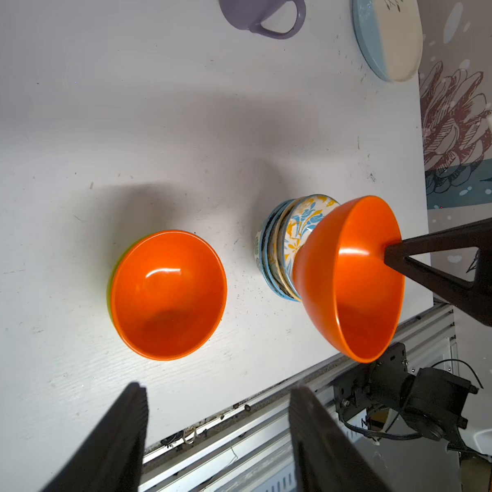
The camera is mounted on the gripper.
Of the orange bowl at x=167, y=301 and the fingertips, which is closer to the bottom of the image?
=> The fingertips.
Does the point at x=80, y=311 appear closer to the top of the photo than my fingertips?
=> Yes.
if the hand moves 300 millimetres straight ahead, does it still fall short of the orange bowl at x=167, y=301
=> No.
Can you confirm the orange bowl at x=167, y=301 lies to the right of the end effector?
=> No.
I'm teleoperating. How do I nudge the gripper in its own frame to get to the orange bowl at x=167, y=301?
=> 59 millimetres to the left / 105 millimetres down / 180 millimetres forward.
